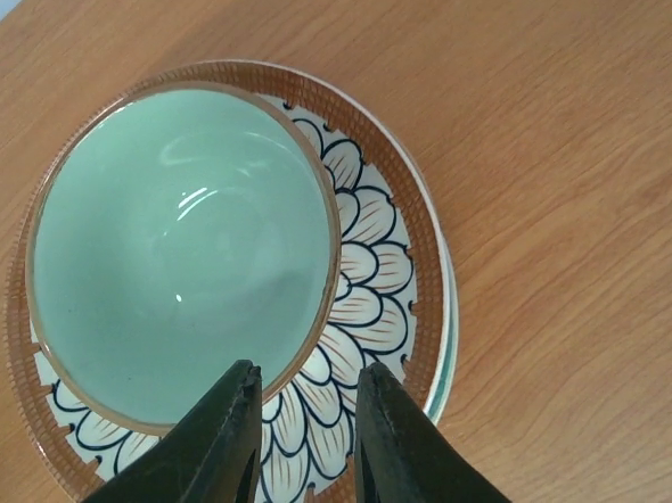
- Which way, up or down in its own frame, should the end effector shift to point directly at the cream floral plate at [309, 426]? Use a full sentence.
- In the tool frame, pointing straight at the cream floral plate at [309, 426] requires the gripper to move down.
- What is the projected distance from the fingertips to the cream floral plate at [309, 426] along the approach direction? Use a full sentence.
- The fingertips would come level with the cream floral plate at [309, 426] after a forward move of 0.057m.
